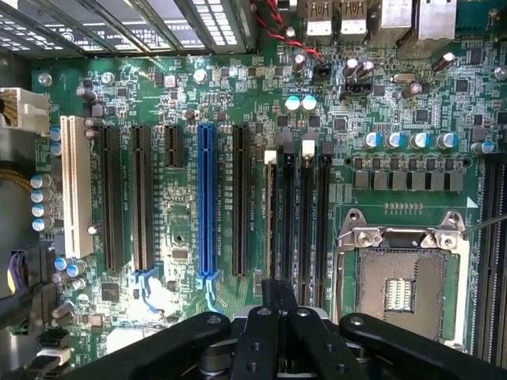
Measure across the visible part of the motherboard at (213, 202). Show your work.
Real span ≈ 26.6 cm
Edge pixels: (51, 208), (485, 193)
Span in pixels = √((485 − 51)² + (208 − 193)²) = 434 px
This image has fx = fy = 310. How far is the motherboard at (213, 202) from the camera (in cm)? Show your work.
Depth = focal length × real span / span in pixels = 310 × 26.6 / 434 = 19.0 cm
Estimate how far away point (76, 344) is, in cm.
20.9
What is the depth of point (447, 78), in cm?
17.4
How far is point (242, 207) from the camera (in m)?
0.188
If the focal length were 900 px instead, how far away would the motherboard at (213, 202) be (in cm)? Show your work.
Depth = focal length × real span / span in pixels = 900 × 26.6 / 434 = 55.2 cm
